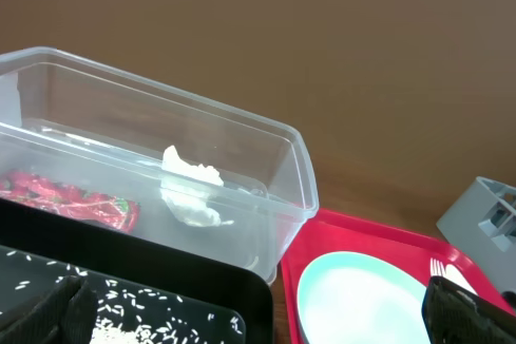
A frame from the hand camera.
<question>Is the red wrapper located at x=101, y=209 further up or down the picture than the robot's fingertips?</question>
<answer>up</answer>
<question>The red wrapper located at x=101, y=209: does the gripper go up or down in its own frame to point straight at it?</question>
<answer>down</answer>
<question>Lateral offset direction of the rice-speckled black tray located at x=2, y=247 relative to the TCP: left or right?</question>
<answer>left</answer>
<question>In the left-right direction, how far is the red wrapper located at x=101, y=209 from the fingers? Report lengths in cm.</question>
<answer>left 14.9 centimetres</answer>
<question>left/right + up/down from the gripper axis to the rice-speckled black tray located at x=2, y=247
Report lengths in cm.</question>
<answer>left 20.7 centimetres, then down 10.1 centimetres</answer>
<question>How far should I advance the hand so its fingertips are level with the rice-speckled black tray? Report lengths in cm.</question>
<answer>14.6 centimetres</answer>
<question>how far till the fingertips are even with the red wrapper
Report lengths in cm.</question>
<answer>20.2 centimetres</answer>
